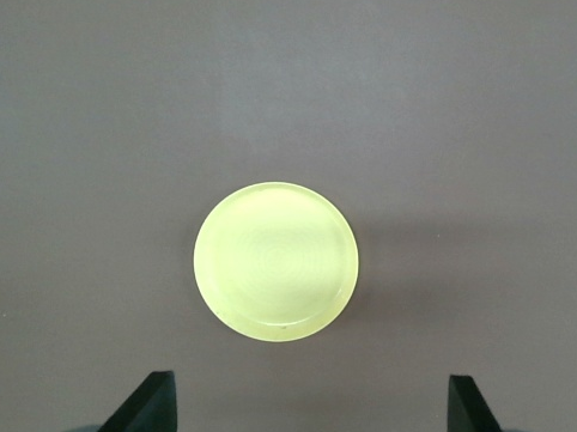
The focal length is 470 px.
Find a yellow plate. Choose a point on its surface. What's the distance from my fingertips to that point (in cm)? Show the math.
Where the fingertips would meet: pixel (316, 384), depth ≈ 16.4 cm
Yellow plate: pixel (275, 247), depth ≈ 53.7 cm
Ahead = object depth − fingertip depth = 53.7 − 16.4 = 37.3 cm
Right of the fingertips ≈ -7.1 cm
Down from the fingertips ≈ -2.4 cm
Straight-line distance = √(ahead² + right² + down²) = √(37.3² + (-7.1)² + (-2.4)²) = 38.0 cm
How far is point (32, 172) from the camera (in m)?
0.519
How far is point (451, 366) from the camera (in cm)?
56.6
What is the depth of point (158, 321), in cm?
54.9
